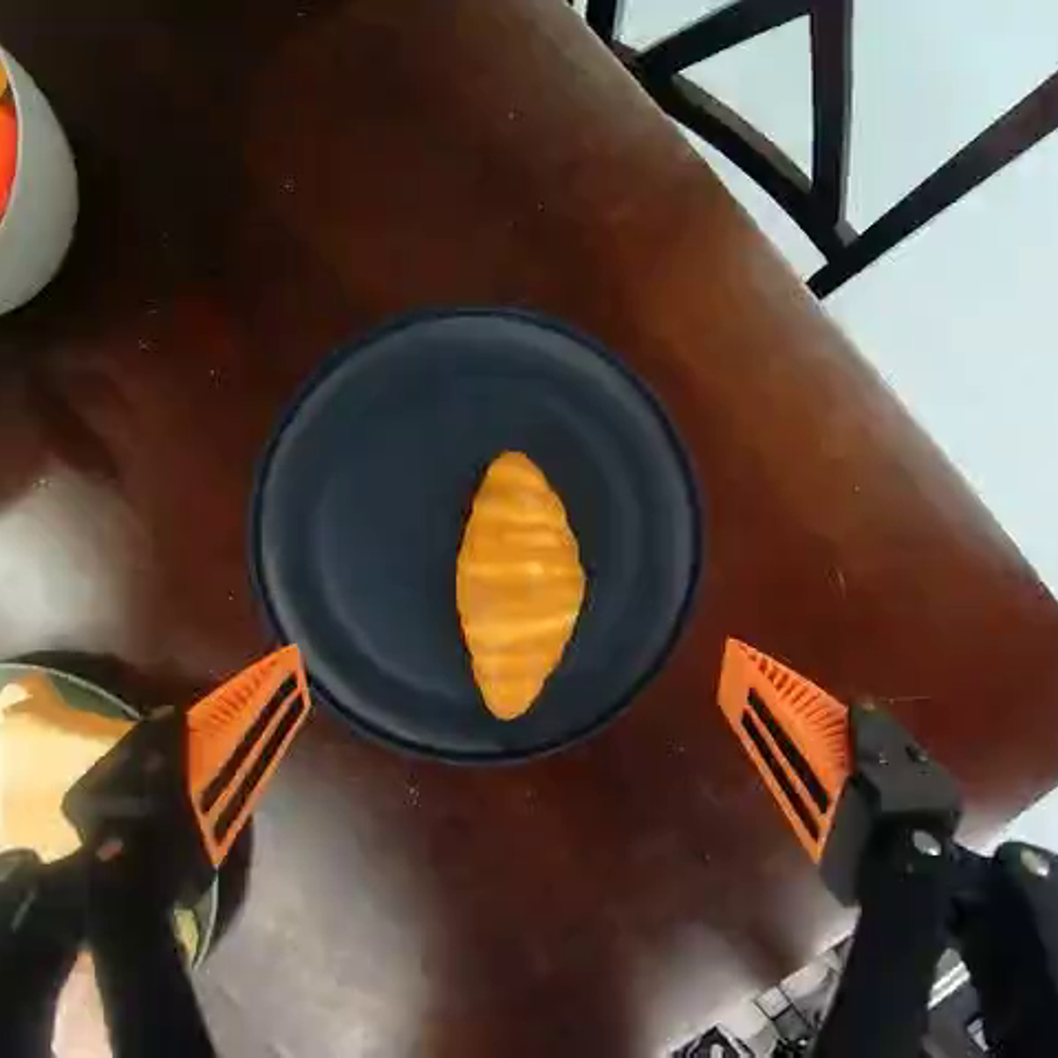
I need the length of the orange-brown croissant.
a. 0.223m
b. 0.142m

b.

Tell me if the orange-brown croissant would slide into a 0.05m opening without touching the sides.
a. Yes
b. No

b.

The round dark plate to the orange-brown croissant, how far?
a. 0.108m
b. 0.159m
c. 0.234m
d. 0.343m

a.

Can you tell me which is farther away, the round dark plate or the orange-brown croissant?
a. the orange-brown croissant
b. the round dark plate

b.

